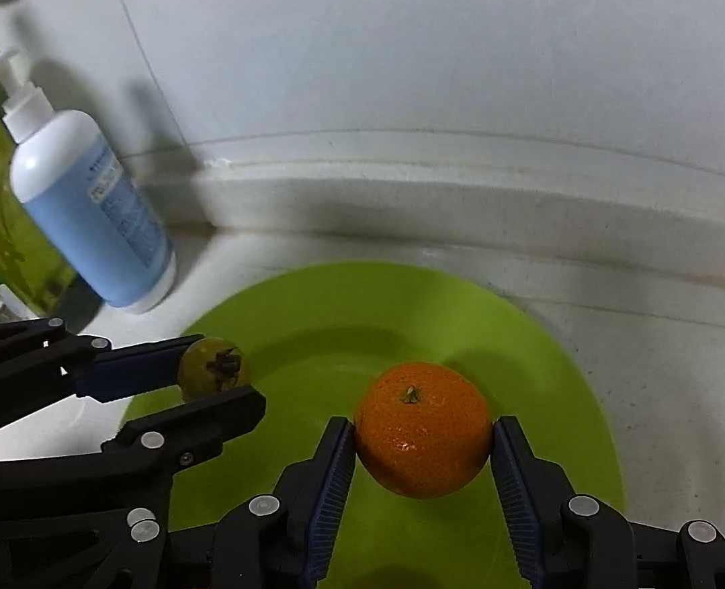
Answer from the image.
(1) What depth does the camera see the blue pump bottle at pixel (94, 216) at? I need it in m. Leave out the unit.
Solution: 0.185
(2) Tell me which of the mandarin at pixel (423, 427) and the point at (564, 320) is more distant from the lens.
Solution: point at (564, 320)
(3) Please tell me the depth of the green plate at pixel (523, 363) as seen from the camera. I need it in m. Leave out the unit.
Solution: 0.153
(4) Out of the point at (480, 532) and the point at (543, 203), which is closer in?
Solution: point at (480, 532)
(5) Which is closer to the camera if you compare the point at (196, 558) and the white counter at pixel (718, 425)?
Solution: point at (196, 558)
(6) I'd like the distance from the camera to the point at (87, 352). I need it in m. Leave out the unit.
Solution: 0.127
